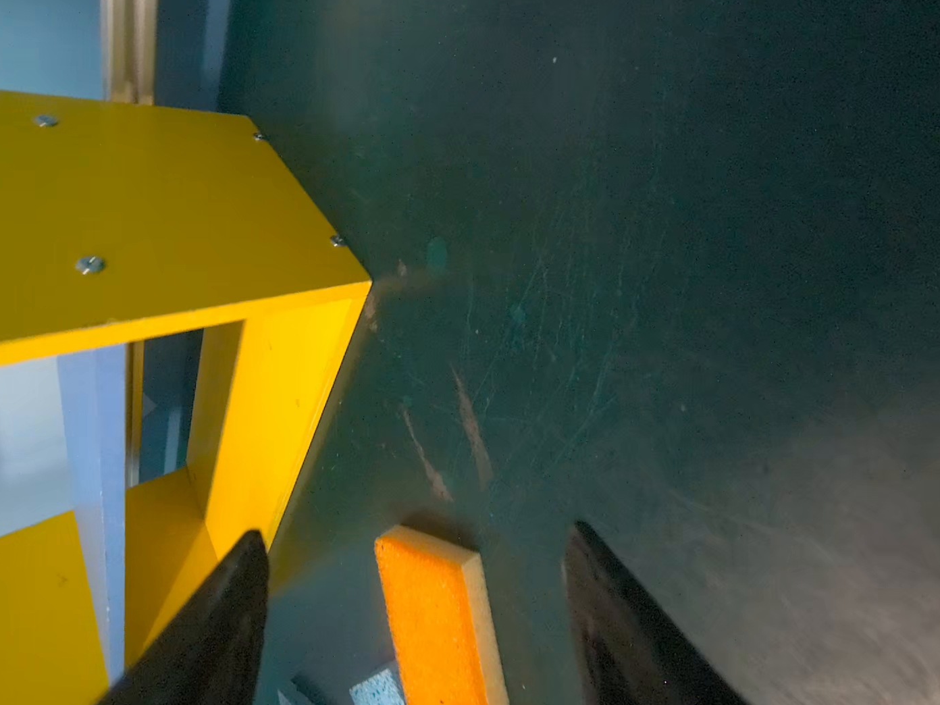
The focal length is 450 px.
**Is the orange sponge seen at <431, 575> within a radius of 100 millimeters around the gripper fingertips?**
No.

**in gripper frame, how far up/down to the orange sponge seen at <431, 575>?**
146 millimeters down.

